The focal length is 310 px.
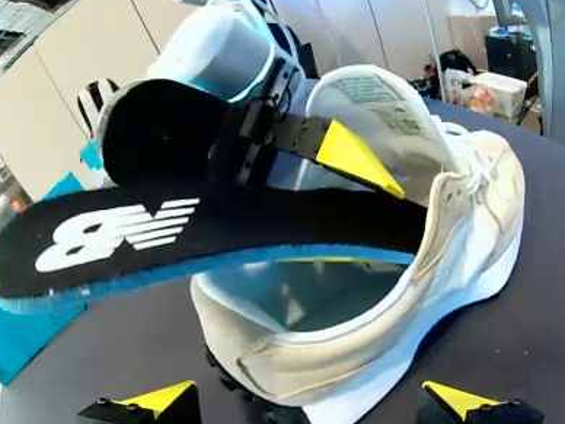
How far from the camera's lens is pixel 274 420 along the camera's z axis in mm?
155

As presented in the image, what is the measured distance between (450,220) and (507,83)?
92.56 inches

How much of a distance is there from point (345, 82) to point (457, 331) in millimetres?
169

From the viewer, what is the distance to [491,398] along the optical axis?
12.5 cm

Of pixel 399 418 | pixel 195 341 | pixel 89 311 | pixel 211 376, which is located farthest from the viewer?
pixel 89 311

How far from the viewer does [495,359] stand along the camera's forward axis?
14.2cm

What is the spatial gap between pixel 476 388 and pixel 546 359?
2.14 inches

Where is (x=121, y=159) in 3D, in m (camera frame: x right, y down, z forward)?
(-0.086, -0.031, 0.149)

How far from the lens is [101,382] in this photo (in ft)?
0.837

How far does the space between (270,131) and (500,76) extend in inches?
99.86

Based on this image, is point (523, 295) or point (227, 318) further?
point (523, 295)

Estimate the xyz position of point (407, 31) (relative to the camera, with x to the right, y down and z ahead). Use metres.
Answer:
(1.002, -1.628, 2.192)

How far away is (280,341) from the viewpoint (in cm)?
11.3

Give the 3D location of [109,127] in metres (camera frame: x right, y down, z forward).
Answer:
(-0.091, -0.048, 0.141)

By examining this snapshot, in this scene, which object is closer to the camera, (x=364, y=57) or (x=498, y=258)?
(x=498, y=258)

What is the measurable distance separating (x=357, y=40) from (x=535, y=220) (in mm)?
2426

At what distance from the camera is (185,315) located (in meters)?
0.282

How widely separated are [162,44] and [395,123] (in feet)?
7.188

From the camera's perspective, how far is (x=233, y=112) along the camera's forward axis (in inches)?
7.01

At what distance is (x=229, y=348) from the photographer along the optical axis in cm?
11.8

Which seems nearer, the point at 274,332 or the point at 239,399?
the point at 274,332

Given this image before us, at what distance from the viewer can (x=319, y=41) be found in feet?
6.674

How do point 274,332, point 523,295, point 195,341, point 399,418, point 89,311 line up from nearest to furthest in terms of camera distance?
point 274,332, point 399,418, point 523,295, point 195,341, point 89,311
